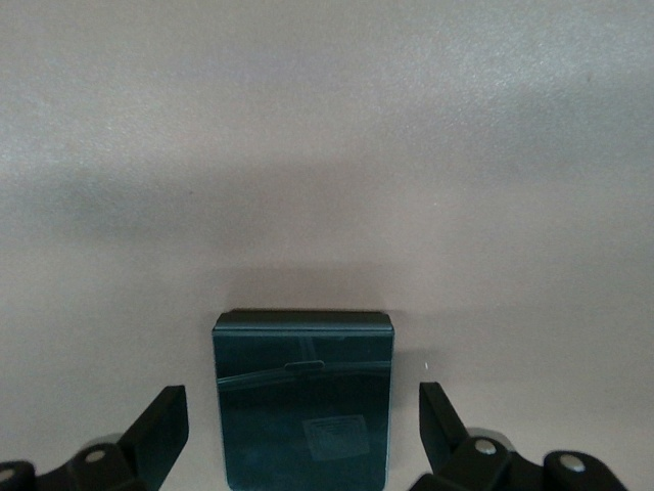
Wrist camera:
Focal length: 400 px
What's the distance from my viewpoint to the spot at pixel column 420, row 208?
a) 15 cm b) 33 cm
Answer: a
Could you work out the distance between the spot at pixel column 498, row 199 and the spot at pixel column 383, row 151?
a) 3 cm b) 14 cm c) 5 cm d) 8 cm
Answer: c
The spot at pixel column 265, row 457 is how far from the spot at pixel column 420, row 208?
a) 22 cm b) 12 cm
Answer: b
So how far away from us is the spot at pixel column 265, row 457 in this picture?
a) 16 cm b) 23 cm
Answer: a
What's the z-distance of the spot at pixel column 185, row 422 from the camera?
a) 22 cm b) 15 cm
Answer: b
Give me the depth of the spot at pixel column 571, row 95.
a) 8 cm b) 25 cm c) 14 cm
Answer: c
